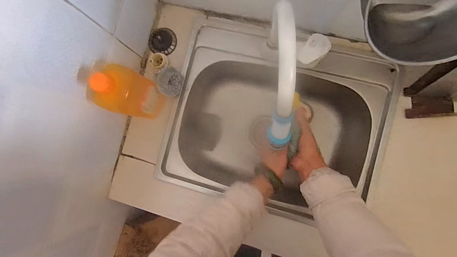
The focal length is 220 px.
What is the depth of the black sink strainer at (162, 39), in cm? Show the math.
Endpoints: (148, 41), (177, 41)
True span ~ 7.4 cm
Apparent span = 177 - 148 = 29 px
Distance = focal length * true span / apparent span = 220 * 7.4 / 29 = 56.1 cm
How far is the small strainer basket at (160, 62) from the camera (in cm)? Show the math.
Endpoints: (148, 61), (168, 61)
True span ~ 5.0 cm
Apparent span = 168 - 148 = 20 px
Distance = focal length * true span / apparent span = 220 * 5.0 / 20 = 55.0 cm
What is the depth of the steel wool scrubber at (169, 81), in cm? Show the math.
Endpoints: (169, 65), (169, 96)
True span ~ 7.4 cm
Apparent span = 96 - 65 = 31 px
Distance = focal length * true span / apparent span = 220 * 7.4 / 31 = 52.5 cm
